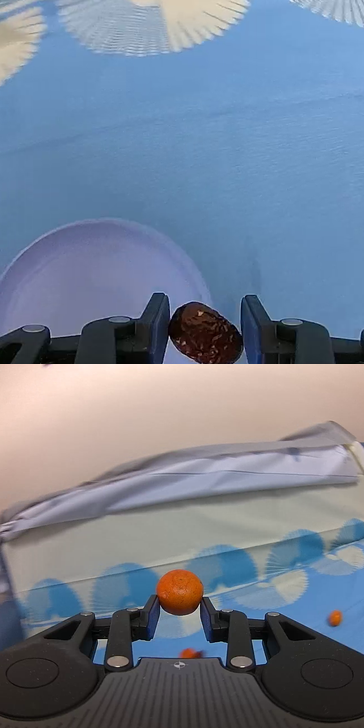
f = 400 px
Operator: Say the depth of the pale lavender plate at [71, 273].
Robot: ~336 mm.
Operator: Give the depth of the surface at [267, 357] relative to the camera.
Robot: ~92 mm.
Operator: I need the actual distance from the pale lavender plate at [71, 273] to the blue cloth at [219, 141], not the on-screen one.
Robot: ~193 mm.
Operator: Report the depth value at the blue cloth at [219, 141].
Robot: ~395 mm.
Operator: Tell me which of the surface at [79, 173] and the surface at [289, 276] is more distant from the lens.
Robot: The surface at [79, 173].
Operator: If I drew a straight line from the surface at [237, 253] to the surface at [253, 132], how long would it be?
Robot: ~130 mm.
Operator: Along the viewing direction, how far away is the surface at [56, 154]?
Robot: ~418 mm.
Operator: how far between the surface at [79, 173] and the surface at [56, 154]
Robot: ~42 mm.
